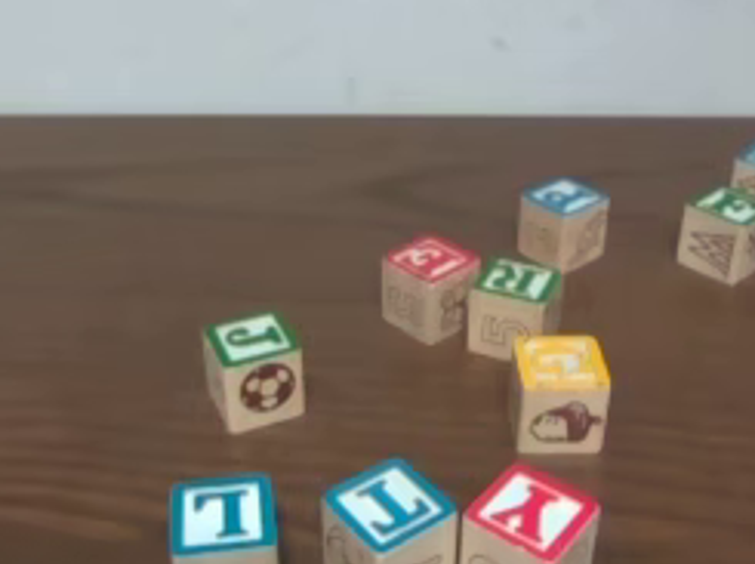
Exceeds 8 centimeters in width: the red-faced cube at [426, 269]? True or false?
False
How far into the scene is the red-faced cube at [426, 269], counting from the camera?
Approx. 40.4 centimeters
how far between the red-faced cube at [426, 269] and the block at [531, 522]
Approx. 14.0 centimeters
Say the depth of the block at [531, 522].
Approx. 28.7 centimeters
